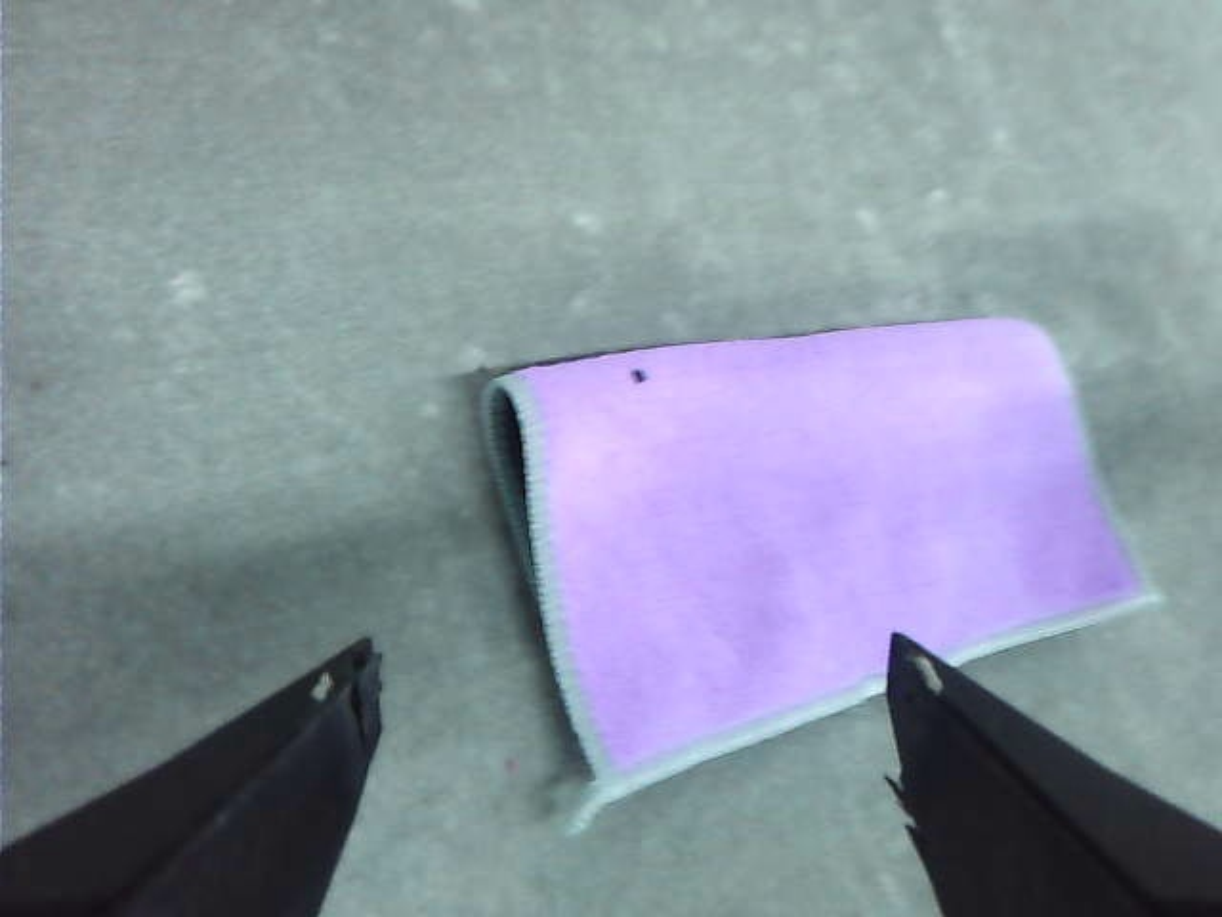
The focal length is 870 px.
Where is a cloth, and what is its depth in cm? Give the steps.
Location: (736, 511)
Endpoints: (727, 343), (859, 698)
Size in pixels = sqrt((859 - 727)**2 + (698 - 343)**2) = 379 px
Actual size ~ 12.4 cm
Depth = focal length * actual size / size in pixels = 870 * 12.4 / 379 = 28.5 cm
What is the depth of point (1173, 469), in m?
0.40
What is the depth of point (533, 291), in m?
0.28
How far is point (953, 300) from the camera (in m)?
0.37
